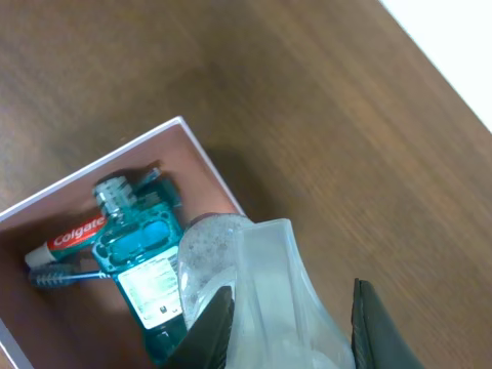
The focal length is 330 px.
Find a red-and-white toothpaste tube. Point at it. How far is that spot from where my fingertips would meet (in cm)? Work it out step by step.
Where the fingertips would meet: pixel (273, 305), depth ≈ 9.5 cm
Red-and-white toothpaste tube: pixel (75, 240), depth ≈ 30.8 cm
Forward = object depth − fingertip depth = 30.8 − 9.5 = 21.3 cm
Right of the fingertips ≈ -18.5 cm
Down from the fingertips ≈ 1.8 cm
Straight-line distance = √(forward² + right² + down²) = √(21.3² + (-18.5)² + 1.8²) = 28.3 cm
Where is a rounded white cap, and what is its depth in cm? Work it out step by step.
Location: (38, 257)
Opposite edges: (28, 265), (49, 252)
Size in pixels = √((49 − 28)² + (265 − 252)²) = 25 px
Physical size ≈ 2.1 cm
Distance = focal length × physical size / size in pixels = 330 × 2.1 / 25 = 27.7 cm
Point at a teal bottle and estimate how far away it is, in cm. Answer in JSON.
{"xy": [136, 244], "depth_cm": 30.1}
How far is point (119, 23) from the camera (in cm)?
36.5
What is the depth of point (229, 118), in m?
0.377
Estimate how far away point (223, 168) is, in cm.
36.8
